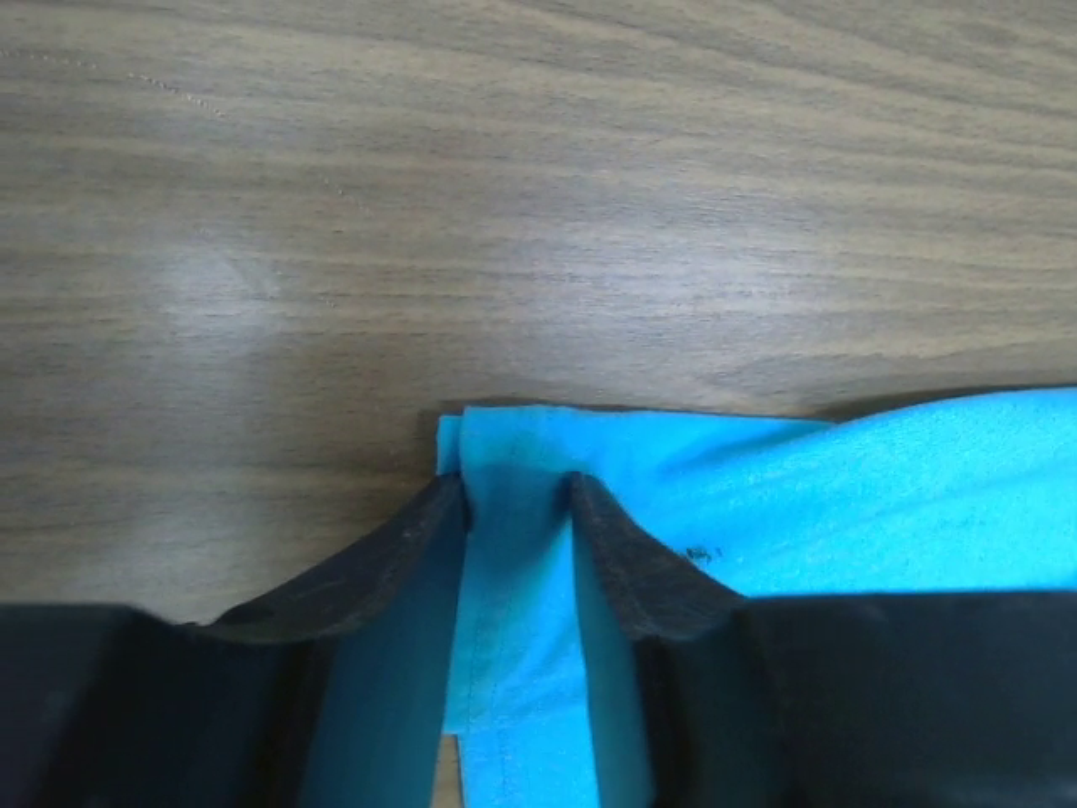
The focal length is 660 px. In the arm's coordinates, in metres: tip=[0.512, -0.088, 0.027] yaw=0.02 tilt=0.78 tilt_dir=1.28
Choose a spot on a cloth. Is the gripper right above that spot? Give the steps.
Cloth: at (948, 495)
Where the gripper would land: (515, 483)
Offset right in the picture: about 0.130 m
Offset up in the picture: about -0.016 m
Picture right, in the arm's axes = (cos(yaw), sin(yaw)) = (cos(0.02), sin(0.02)) = (1.000, 0.020)
Picture up, in the arm's axes = (-sin(yaw), cos(yaw)) = (-0.020, 1.000)
Move = offset right * picture right + offset up * picture up = 0.130 * (1.000, 0.020) + (-0.016) * (-0.020, 1.000) = (0.130, -0.013) m
New position = tip + move = (0.512, -0.088) + (0.130, -0.013) = (0.642, -0.101) m
Distance to move = sqrt(0.130^2 + (-0.013)^2) = 0.131 m
Lined up (within 0.02 m)? 0.131 >= 0.02, so no
